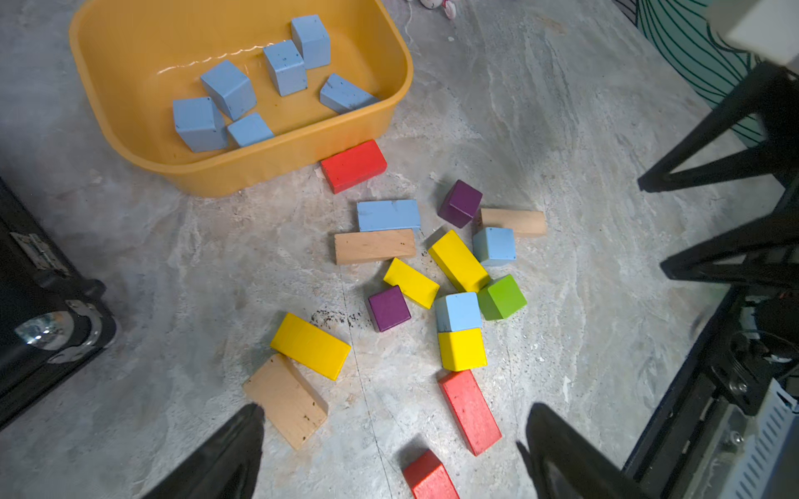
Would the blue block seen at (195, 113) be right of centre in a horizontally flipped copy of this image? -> yes
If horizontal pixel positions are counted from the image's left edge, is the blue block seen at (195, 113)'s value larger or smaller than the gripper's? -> smaller
